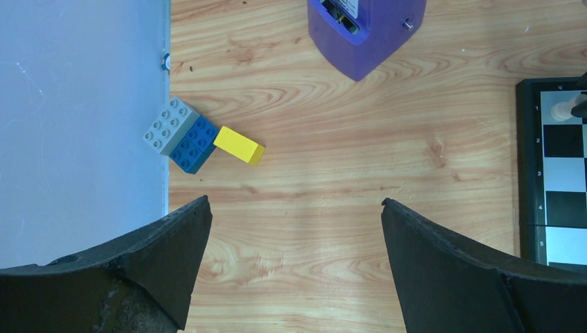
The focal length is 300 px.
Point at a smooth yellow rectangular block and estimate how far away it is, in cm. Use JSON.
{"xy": [239, 146], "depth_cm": 33.8}
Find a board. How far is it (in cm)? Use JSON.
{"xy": [551, 139], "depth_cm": 28.1}
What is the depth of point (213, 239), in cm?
35.9
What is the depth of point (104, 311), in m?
0.067
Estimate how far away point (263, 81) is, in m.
0.369
